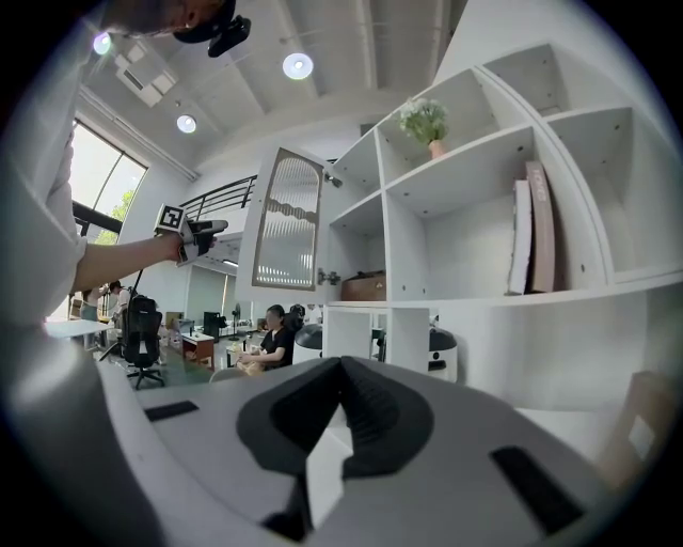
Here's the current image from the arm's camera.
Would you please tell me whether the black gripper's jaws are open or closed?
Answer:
The gripper looks closed or nearly closed, as its jaws come together at the tips.
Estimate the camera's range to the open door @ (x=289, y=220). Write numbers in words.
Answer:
fifty-two centimetres
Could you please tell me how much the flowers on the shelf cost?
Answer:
I'm sorry, but the photo doesn't show what the flowers cost.
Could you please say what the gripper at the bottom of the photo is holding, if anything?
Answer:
Nothing that I can see.
